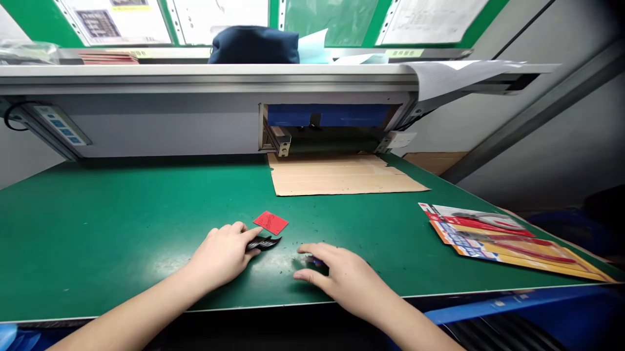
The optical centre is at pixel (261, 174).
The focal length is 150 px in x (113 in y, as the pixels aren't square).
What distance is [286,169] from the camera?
0.598 meters

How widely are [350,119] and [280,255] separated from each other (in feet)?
2.279

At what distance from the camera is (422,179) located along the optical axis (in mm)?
543

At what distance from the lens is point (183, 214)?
16.53 inches

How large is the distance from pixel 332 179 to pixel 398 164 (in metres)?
0.352

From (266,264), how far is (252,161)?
486 millimetres

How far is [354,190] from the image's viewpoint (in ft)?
1.614

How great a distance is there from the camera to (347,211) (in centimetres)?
42.3

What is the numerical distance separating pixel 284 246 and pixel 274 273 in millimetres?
64

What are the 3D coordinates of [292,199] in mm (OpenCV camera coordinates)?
(91, 100, 458)

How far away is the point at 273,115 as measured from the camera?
622 mm

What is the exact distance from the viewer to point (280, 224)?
1.246 feet

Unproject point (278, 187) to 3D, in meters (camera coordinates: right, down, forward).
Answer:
(0.055, 0.059, 0.501)

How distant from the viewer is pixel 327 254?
236 mm

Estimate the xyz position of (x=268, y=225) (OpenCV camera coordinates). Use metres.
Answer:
(0.017, 0.167, 0.376)

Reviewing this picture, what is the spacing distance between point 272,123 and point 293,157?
0.696ft

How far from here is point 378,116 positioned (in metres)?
0.626
